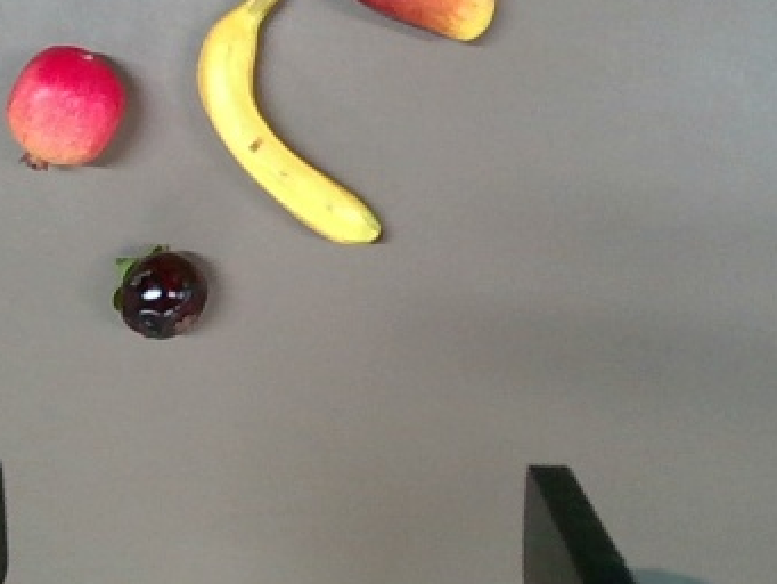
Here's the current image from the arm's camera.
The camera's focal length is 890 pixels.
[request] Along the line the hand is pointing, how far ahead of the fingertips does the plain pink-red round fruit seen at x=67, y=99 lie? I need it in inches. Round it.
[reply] 16 in
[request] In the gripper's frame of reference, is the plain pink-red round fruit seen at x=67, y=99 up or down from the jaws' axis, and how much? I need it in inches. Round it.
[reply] up by 3 in
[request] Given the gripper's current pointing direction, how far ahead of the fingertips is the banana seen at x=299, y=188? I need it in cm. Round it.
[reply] 44 cm
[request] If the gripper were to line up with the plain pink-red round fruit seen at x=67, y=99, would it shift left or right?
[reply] left
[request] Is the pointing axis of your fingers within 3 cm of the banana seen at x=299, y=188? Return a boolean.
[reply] true
